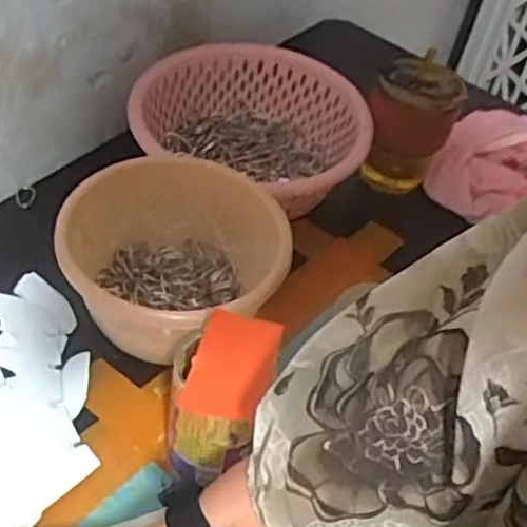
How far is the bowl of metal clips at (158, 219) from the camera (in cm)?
58.8
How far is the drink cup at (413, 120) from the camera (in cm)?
73.0
